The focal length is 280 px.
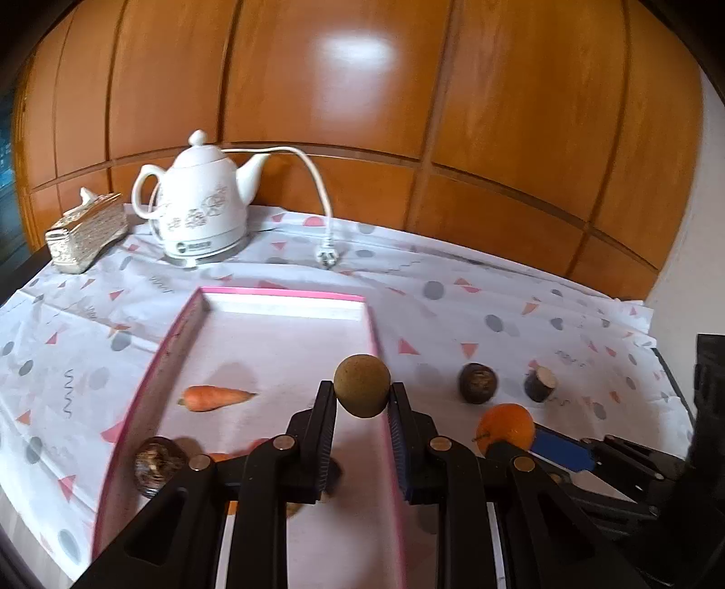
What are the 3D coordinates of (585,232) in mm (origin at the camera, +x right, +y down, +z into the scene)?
(481, -178, 429)

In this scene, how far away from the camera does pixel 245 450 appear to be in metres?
0.17

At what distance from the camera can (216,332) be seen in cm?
25.6

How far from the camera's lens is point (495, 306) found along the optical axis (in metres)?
0.37

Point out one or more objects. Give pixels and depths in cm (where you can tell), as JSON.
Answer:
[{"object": "woven box", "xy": [86, 230]}, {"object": "dark round fruit", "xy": [156, 467], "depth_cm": 11.9}, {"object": "carrot", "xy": [212, 397], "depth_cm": 18.3}, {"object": "round olive-brown fruit", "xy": [362, 386], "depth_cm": 10.8}, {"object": "white kettle", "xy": [199, 209], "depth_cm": 31.0}, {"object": "pink tray", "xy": [280, 292], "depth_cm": 28.1}]

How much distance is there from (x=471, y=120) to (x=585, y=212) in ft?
0.99

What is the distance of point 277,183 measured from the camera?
1.477 ft

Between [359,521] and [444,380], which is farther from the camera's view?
[444,380]

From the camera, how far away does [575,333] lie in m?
0.37

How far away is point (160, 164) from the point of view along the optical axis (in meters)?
0.42

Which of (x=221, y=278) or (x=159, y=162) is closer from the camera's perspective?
(x=221, y=278)

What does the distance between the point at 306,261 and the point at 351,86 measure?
0.998 ft

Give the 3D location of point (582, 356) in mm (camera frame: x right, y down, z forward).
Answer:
(349, 64, 333)

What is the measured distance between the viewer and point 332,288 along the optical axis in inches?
12.97

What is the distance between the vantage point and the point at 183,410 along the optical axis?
18.3cm

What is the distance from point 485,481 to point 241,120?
1.860ft

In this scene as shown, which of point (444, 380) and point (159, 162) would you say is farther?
point (159, 162)

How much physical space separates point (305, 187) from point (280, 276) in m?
0.22
